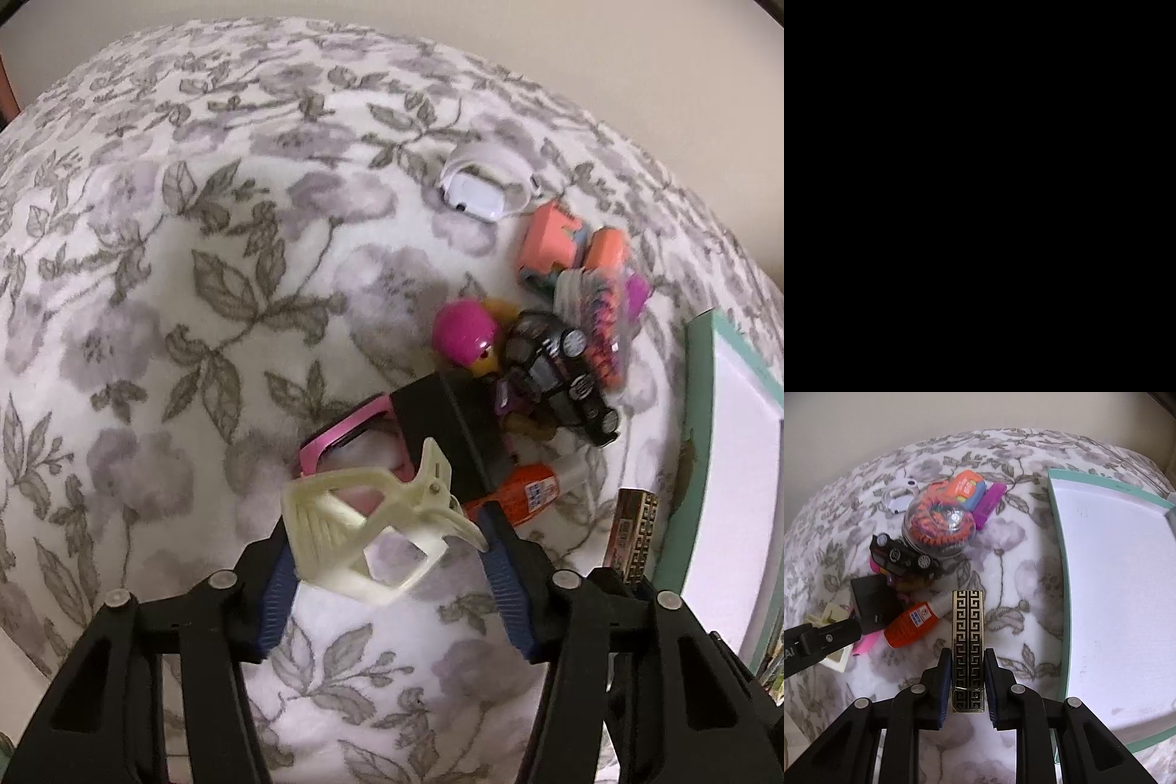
[request] How far is the black-and-gold patterned bar @ x=968, y=640 from me, looking through this camera? I need it in centimeters.
[reply] 11.1 centimeters
[request] how far is it the black-and-gold patterned bar @ x=968, y=640 to the point at x=810, y=560
I need it in centimeters.
[reply] 38.2 centimeters
[request] closer one? the point at x=921, y=562 / the point at x=981, y=675
[reply] the point at x=981, y=675
[request] Check which of the point at x=810, y=560 and the point at x=981, y=496 is farther from the camera.
[reply] the point at x=810, y=560
[request] Which one's further back, the point at x=859, y=568 or the point at x=1072, y=534?
[reply] the point at x=859, y=568
[request] In three-dimensional space, how far apart are the point at x=1072, y=534 and the point at x=1016, y=650? I need it in centimeters.
[reply] 13.2 centimeters
[request] I'd like the distance from the camera to the point at x=1016, y=650. I need it in centimeters.
[reply] 14.6 centimeters
